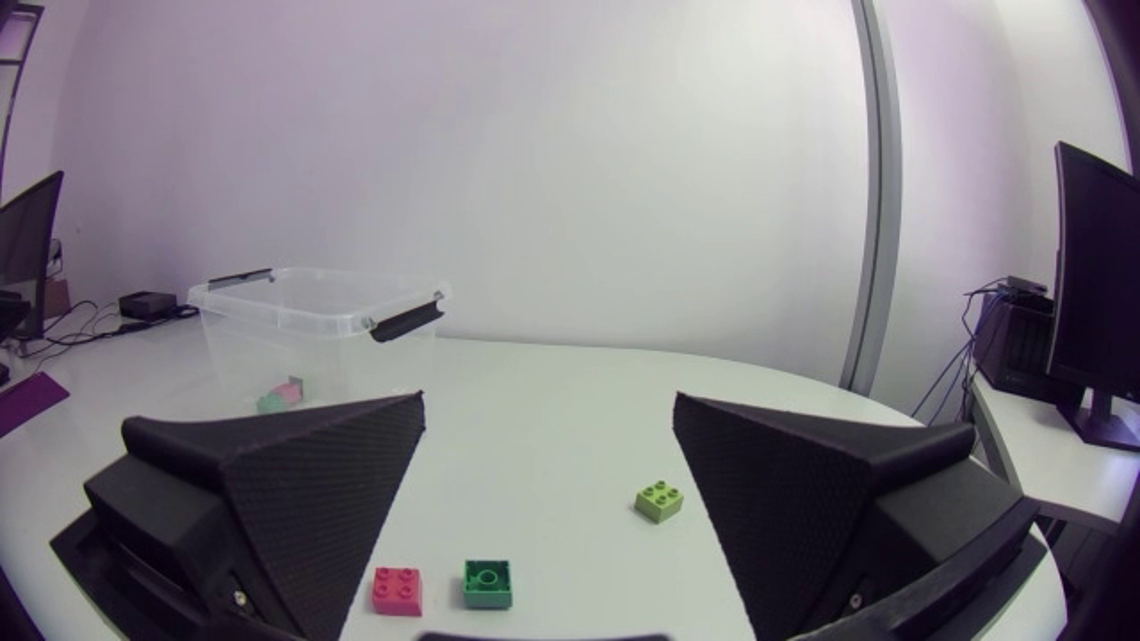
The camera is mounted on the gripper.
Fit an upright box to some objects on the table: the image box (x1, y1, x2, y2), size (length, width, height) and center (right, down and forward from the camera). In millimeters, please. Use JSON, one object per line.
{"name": "lime green toy brick", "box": [463, 561, 513, 609], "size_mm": [31, 30, 23], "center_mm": [-54, 185, 232]}

